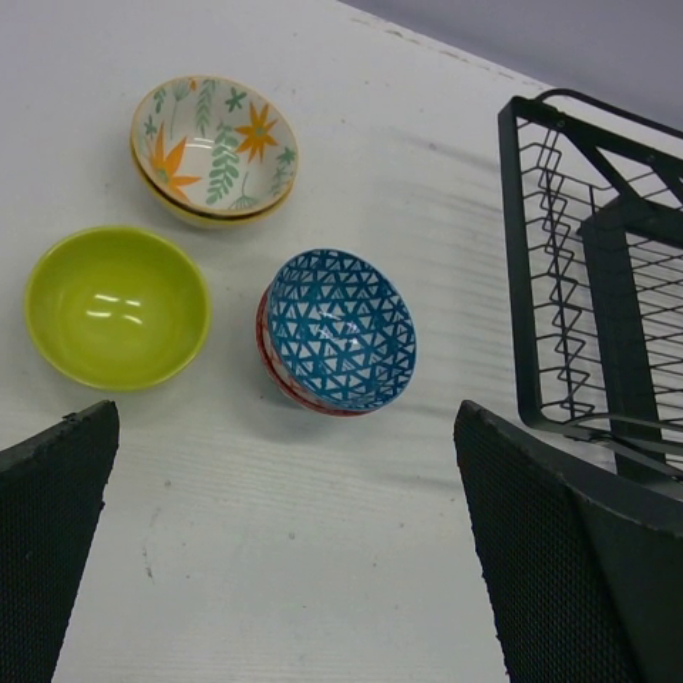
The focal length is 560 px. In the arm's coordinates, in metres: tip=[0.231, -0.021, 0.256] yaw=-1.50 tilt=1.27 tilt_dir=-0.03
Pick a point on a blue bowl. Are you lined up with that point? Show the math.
Blue bowl: pixel (340, 327)
Where the gripper would land, going straight down: (174, 527)
Error right in the picture ≈ 0.109 m
Error up in the picture ≈ 0.148 m
Picture right, in the arm's axes = (cos(yaw), sin(yaw)) = (cos(-1.50), sin(-1.50)) = (0.071, -0.997)
Picture up, in the arm's axes = (-sin(yaw), cos(yaw)) = (0.997, 0.071)
Move = error right · picture right + error up · picture up = 0.109 · (0.071, -0.997) + 0.148 · (0.997, 0.071) = (0.155, -0.098) m
Goal = tip + move = (0.231, -0.021) + (0.155, -0.098) = (0.386, -0.119) m
Distance to move = √(0.155² + (-0.098)²) = 0.183 m
Lined up (within 0.02 m)? 0.183 ≥ 0.02, so no
